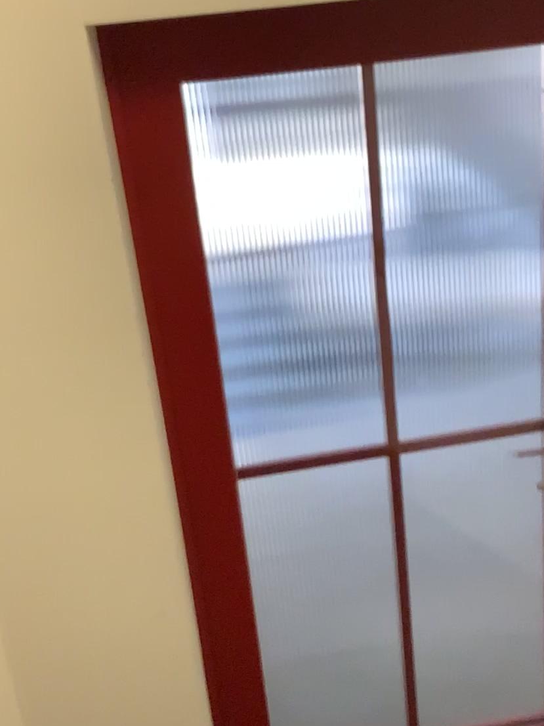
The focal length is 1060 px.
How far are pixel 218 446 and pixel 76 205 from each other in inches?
30.5

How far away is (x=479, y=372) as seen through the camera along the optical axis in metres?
3.52

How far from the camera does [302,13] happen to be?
6.60 ft

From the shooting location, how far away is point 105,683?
2.12 m

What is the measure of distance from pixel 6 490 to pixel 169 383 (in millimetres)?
446

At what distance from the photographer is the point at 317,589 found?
3810 millimetres

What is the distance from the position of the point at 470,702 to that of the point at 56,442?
195 centimetres

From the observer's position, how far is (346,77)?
6.88 feet

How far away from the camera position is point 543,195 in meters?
2.26

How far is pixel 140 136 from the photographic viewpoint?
6.82ft

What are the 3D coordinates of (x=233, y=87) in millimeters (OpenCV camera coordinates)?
(-73, -530, 2072)

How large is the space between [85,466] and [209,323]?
18.6 inches

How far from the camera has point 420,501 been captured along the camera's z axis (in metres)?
3.68

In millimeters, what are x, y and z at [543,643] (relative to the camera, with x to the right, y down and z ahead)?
(872, 903, 3343)

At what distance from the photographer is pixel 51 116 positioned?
1720 mm

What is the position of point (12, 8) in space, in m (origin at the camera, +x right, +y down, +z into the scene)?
(-0.39, -0.53, 1.65)
